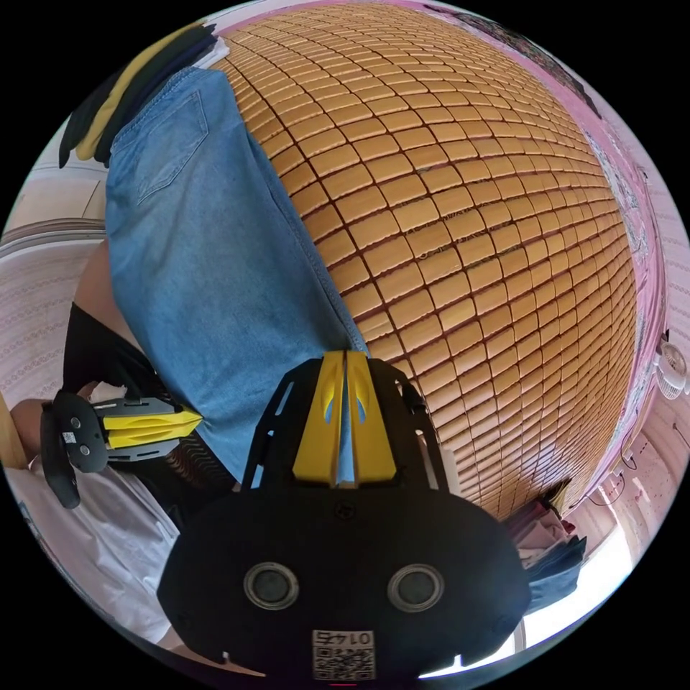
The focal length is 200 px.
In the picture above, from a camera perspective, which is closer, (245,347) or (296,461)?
(296,461)

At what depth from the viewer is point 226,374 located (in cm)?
17.5

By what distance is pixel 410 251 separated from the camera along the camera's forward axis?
14.1 centimetres

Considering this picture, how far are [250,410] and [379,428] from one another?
15.9cm

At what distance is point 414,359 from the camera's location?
0.546 feet

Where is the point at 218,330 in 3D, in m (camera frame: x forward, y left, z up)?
(0.162, 0.118, 0.021)

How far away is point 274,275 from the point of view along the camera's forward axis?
0.146m

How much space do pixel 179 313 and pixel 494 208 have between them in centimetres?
31.4

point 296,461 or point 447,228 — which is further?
point 447,228

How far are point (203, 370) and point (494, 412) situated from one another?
31.6 centimetres

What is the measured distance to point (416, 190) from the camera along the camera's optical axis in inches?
4.94

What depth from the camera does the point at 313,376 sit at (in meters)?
0.097

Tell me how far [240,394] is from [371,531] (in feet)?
0.591

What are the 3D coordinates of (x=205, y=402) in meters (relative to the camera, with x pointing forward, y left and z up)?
(0.190, 0.160, -0.056)

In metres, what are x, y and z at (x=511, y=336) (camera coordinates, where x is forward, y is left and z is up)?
(0.160, -0.162, 0.016)

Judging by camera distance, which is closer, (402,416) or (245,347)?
(402,416)

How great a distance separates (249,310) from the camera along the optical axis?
0.154 m

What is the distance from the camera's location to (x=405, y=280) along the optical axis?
148mm

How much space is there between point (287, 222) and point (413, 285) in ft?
0.361

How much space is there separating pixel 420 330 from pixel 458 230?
0.298 feet

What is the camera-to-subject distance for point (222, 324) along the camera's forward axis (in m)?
0.160
